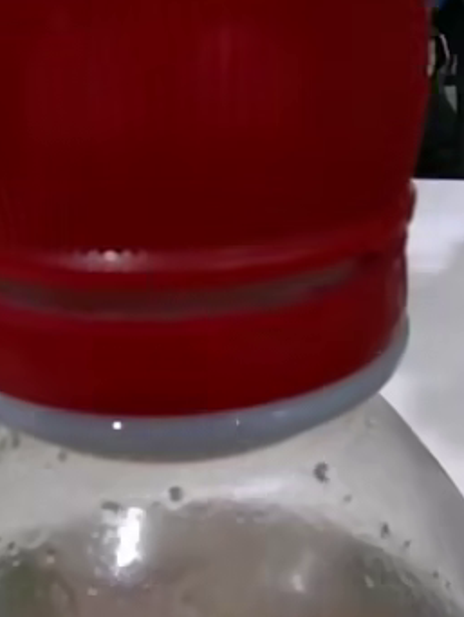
Tell me the distance from the viewpoint to pixel (448, 217). Tell me briefly. Answer: The z-distance from the camera to pixel (448, 217) is 659 mm.
Can you see whether pixel (416, 403) or pixel (463, 35) is farther from the camera? Tell me briefly. Answer: As for pixel (416, 403) and pixel (463, 35), the farther away is pixel (463, 35).
I want to know how far pixel (454, 356) is from the camera. Tell me briefly. Answer: From the viewpoint of this photo, pixel (454, 356) is 432 mm away.
How far is pixel (454, 356) located from pixel (416, 403)? Tell me briefly. Answer: Straight-line distance, pixel (454, 356) to pixel (416, 403): 63 mm.
Estimate the real-world distance between pixel (448, 217) and pixel (463, 35). Tell me briefly. Answer: Measured point to point, pixel (448, 217) and pixel (463, 35) are 734 mm apart.
